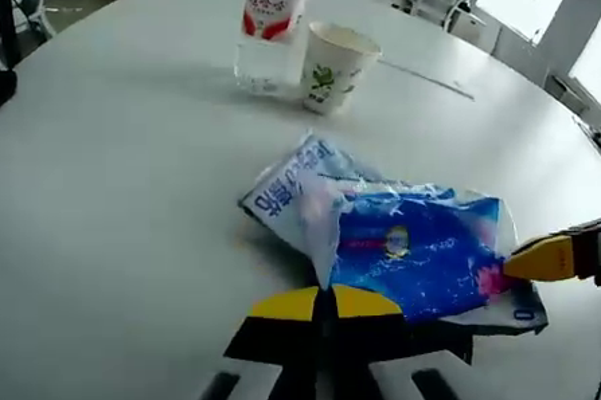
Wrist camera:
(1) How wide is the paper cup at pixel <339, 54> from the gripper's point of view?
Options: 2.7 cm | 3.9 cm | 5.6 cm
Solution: 5.6 cm
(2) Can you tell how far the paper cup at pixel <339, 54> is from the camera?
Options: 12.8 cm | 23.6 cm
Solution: 23.6 cm
